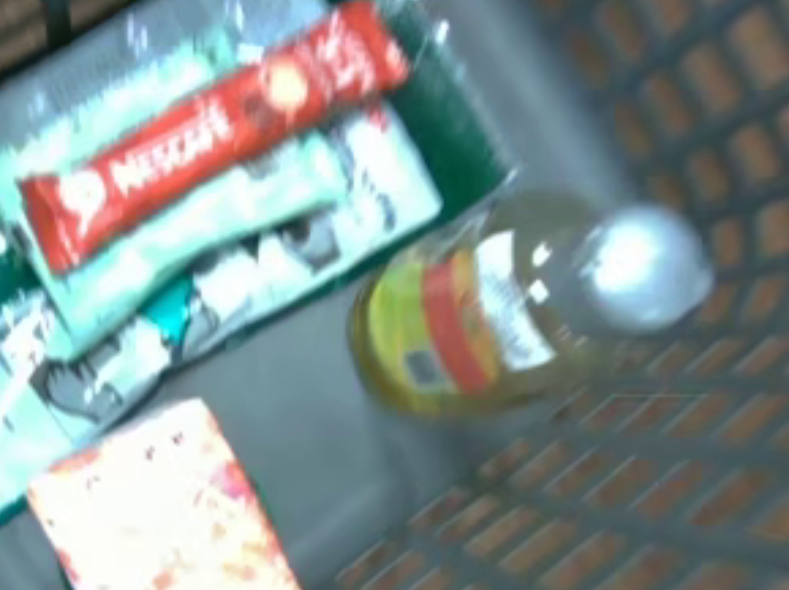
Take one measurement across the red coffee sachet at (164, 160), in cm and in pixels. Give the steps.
Real size ~ 15.0 cm
Endpoints: (33, 232), (391, 36)
Apparent size = sqrt((391 - 33)**2 + (232 - 36)**2) = 408 px
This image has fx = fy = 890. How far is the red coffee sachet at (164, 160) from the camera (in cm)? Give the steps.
Distance from the camera = focal length * real size / apparent size = 890 * 15.0 / 408 = 32.7 cm
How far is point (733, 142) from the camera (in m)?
0.326
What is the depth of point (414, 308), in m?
0.293
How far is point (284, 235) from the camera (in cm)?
33.6
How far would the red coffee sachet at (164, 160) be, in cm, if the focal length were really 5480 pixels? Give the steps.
Distance from the camera = focal length * real size / apparent size = 5480 * 15.0 / 408 = 201.5 cm
